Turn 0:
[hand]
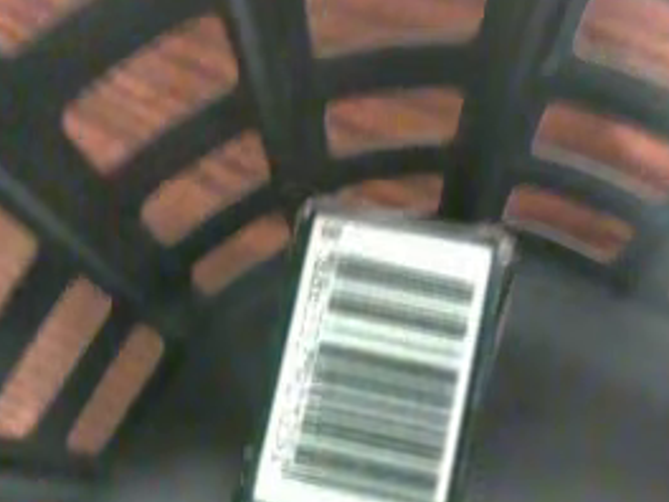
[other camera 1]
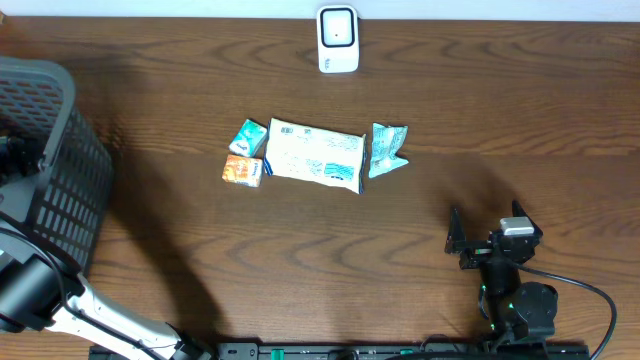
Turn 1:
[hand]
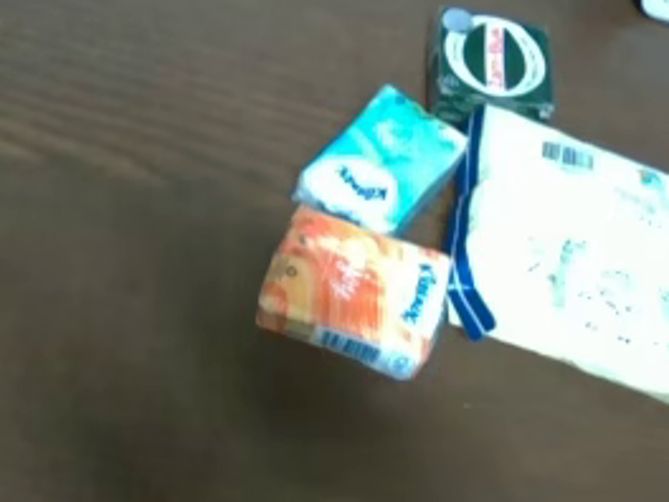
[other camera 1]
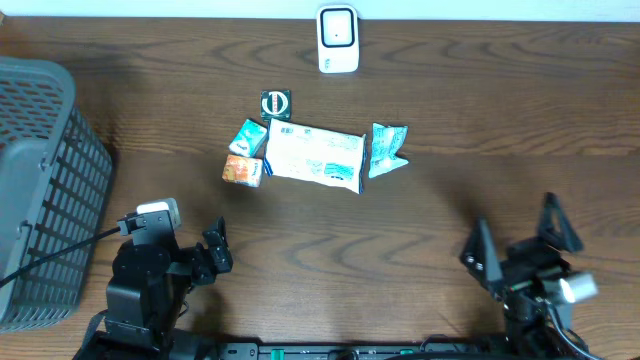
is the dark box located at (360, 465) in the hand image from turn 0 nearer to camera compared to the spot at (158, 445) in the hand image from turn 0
Yep.
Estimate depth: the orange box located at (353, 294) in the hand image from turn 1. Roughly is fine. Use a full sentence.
The orange box located at (353, 294) in the hand image from turn 1 has a depth from the camera of 344 mm.
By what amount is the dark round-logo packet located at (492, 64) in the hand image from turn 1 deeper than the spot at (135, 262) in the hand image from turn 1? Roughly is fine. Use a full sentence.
Subtracting the depth of the spot at (135, 262) in the hand image from turn 1 from that of the dark round-logo packet located at (492, 64) in the hand image from turn 1 gives 73 mm.
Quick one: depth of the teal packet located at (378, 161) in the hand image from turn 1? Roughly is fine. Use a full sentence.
Along the camera's viewing axis, the teal packet located at (378, 161) in the hand image from turn 1 is 379 mm out.
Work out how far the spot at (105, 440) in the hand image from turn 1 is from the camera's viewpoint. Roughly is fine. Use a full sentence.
The distance between the lens and the spot at (105, 440) in the hand image from turn 1 is 320 mm.
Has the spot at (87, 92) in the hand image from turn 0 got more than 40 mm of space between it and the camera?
Yep.
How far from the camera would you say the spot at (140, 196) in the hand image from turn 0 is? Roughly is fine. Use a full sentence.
Relative to the camera, the spot at (140, 196) in the hand image from turn 0 sits at a depth of 99 mm.
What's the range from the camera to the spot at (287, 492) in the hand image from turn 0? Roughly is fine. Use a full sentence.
The depth of the spot at (287, 492) in the hand image from turn 0 is 79 mm.
